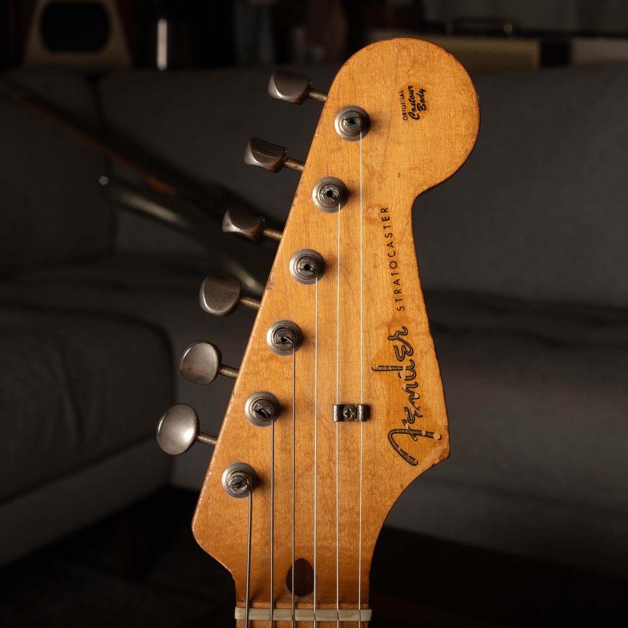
Query: distance from the tuning peg at [181, 430] to the guitar string at [361, 390]?
(A) 10.5 cm
(B) 2.0 cm
(C) 6.0 cm
(D) 3.5 cm
Result: C
Query: distance from the guitar headstock at [342, 342] to the tuning machine button at [223, 295]?
(A) 8.0 cm
(B) 4.3 cm
Result: B
Query: distance from point [273, 539] to point [407, 380]?
(A) 7.0 cm
(B) 3.5 cm
Result: A
Query: distance from point [433, 107] to point [411, 377]?
(A) 5.6 cm
(B) 8.7 cm
Result: B
